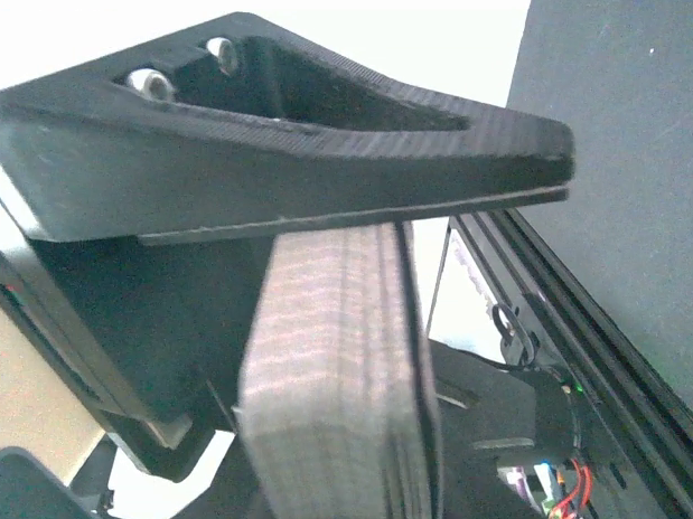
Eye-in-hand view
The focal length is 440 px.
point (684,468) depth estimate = 8.9 in
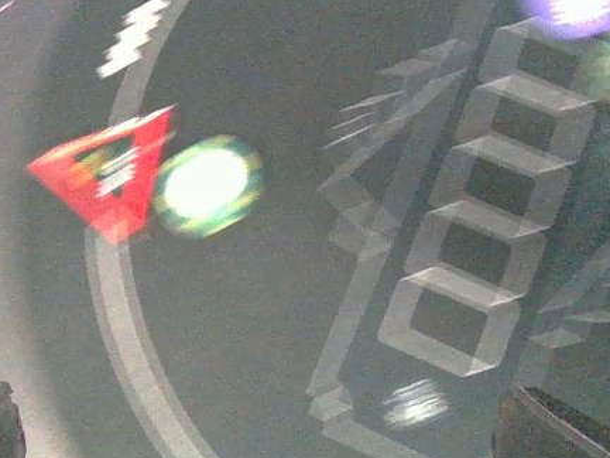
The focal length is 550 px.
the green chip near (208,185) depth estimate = 10.1 in
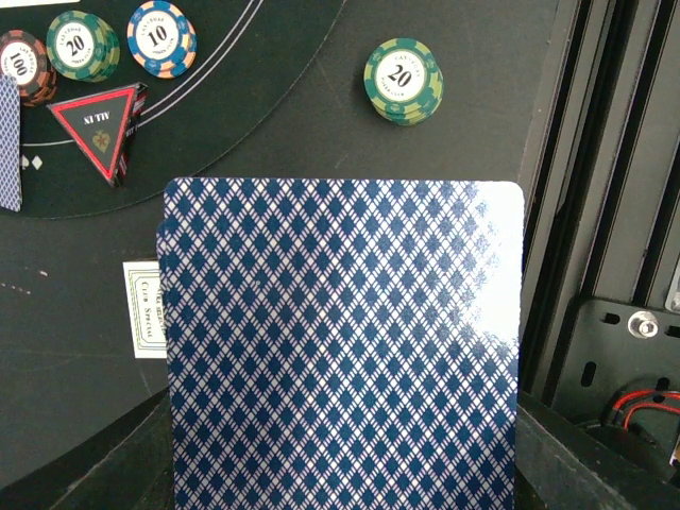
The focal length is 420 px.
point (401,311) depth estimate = 2.9 in
